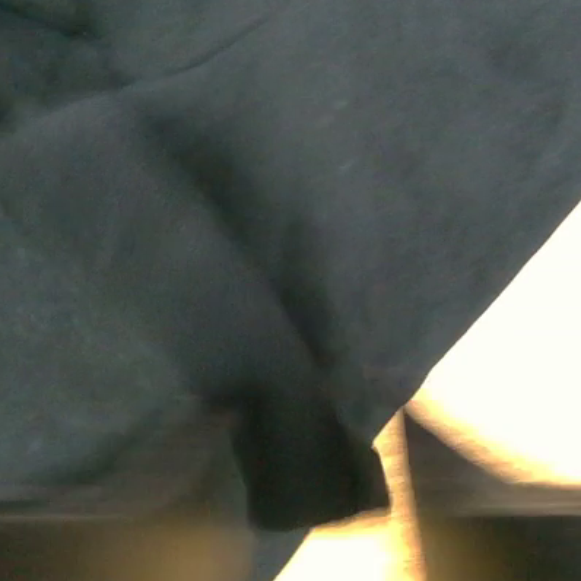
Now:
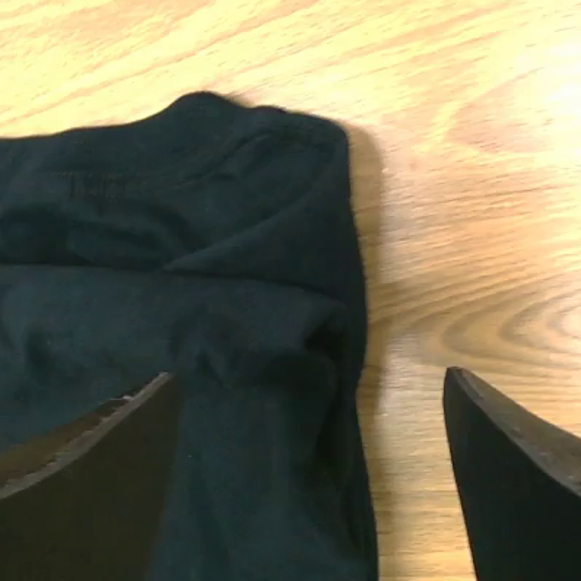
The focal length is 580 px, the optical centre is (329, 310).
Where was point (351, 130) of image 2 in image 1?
out of view
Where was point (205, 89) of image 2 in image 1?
out of view
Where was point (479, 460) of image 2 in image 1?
on the gripper
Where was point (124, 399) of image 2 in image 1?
on the gripper
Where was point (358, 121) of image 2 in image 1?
out of view
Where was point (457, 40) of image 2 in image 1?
out of view
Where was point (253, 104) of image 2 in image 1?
out of view
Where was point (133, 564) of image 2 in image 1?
on the gripper
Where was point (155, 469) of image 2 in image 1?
on the gripper
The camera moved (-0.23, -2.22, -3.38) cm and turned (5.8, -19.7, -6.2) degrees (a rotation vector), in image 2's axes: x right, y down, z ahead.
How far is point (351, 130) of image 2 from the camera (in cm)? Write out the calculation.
Match in image 1: out of view, so can't triangulate
Estimated depth ≈ 19.6 cm
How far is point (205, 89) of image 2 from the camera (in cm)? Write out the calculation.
Match in image 1: out of view, so can't triangulate
Estimated depth ≈ 20.7 cm
